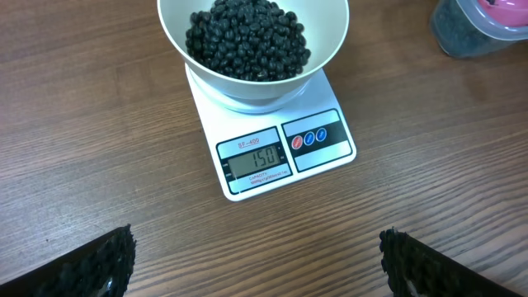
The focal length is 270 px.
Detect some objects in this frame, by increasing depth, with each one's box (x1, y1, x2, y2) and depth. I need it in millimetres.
black bean: [219, 19, 230, 31]; 266 mm
white bowl: [158, 0, 350, 100]; 273 mm
white digital kitchen scale: [186, 66, 356, 201]; 281 mm
clear plastic container: [431, 0, 528, 59]; 322 mm

